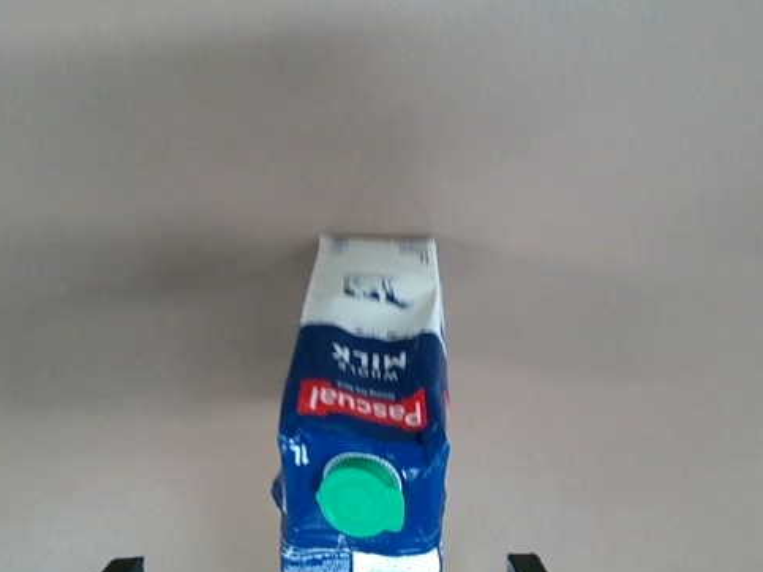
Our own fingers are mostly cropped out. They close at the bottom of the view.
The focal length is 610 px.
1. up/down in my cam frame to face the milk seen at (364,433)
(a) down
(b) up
b
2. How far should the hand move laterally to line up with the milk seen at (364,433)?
right by 10mm
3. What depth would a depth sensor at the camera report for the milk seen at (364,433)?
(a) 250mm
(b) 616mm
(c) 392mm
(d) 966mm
a
